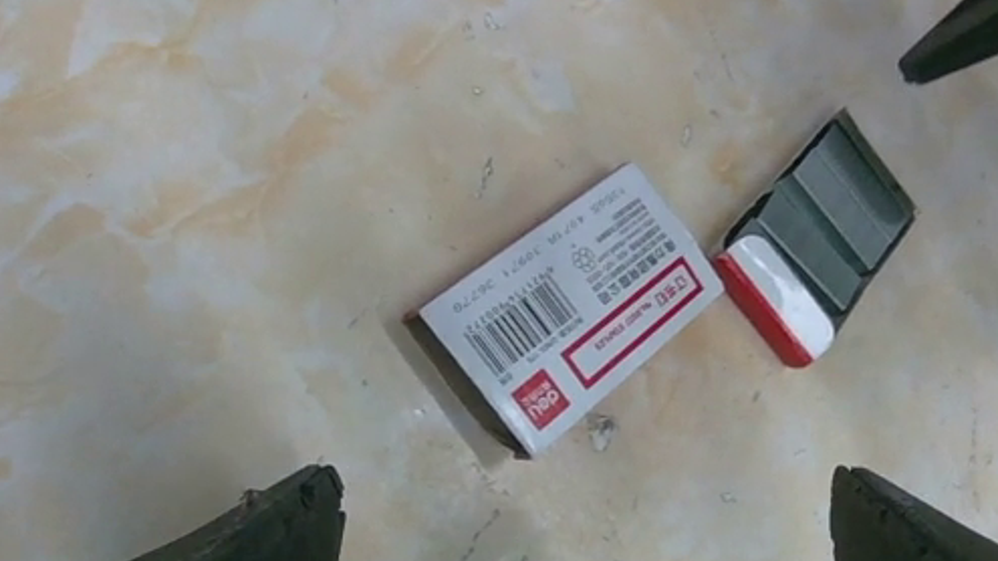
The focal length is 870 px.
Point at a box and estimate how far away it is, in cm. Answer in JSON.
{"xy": [553, 321], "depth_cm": 18.9}
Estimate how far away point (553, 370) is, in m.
0.187
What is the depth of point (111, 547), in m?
0.153
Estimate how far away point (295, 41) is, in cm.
18.5
